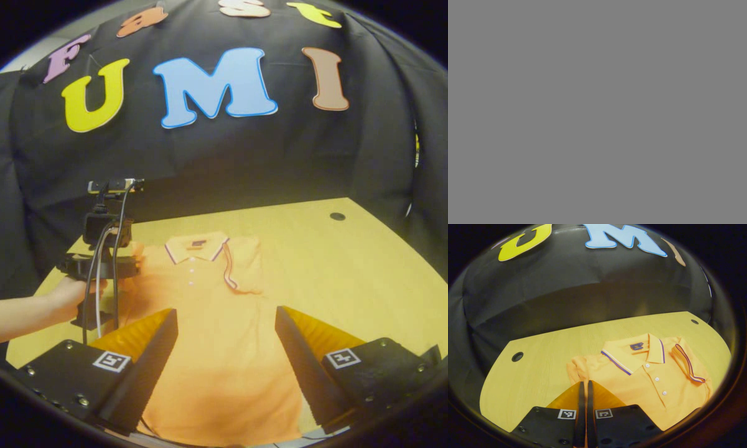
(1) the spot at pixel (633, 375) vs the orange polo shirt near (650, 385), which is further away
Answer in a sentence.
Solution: The spot at pixel (633, 375) sits farther back.
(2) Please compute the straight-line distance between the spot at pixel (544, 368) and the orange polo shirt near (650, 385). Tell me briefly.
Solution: Around 26.9 centimeters.
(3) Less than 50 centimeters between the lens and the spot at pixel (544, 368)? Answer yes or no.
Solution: Yes.
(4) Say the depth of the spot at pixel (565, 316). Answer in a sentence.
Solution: The camera is 38.6 centimeters from the spot at pixel (565, 316).
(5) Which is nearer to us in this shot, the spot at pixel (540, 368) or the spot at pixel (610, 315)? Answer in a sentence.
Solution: The closer one is the spot at pixel (540, 368).
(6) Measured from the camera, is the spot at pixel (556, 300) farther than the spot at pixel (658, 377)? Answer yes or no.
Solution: Yes.
